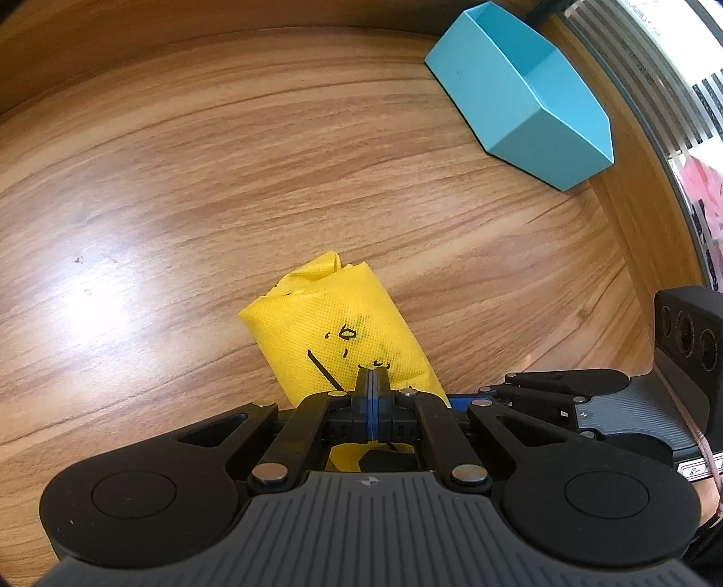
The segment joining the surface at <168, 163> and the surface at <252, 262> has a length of 0.101 m.
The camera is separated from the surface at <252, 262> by 0.204 m.
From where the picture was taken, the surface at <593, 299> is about 0.358 m away.
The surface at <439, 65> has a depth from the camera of 0.319 m.
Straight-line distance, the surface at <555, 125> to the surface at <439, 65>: 0.152 m.
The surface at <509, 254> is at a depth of 0.304 m.
